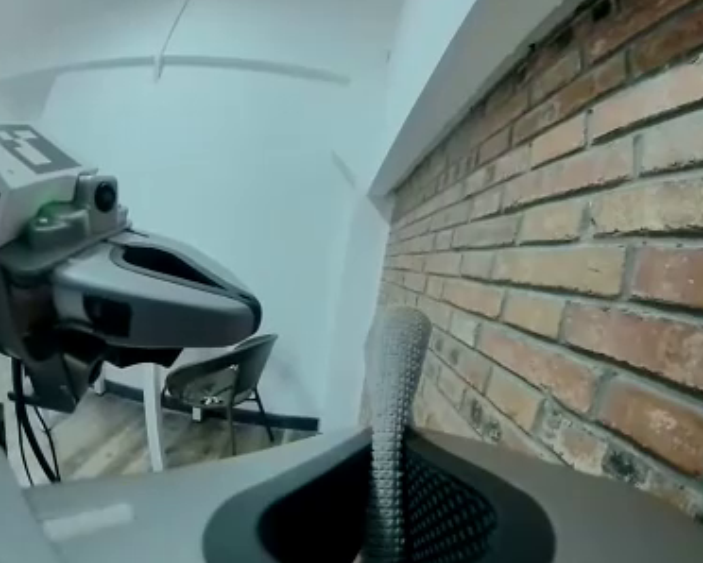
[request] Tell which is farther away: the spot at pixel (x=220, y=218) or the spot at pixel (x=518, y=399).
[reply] the spot at pixel (x=220, y=218)
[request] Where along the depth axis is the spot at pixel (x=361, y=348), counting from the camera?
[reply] 1.48 meters
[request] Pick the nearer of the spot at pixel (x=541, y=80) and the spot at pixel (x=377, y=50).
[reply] the spot at pixel (x=541, y=80)
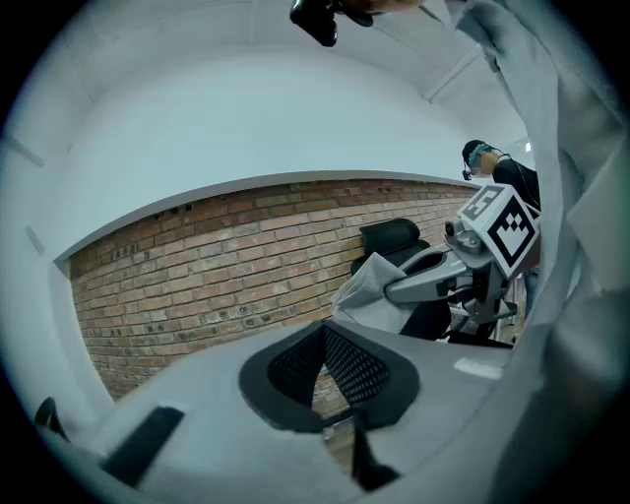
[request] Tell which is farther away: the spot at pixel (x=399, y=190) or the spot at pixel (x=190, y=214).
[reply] the spot at pixel (x=399, y=190)
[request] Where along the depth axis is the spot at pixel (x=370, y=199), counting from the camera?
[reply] 0.84 meters
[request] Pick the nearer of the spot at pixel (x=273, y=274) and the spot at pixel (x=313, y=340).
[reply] the spot at pixel (x=313, y=340)
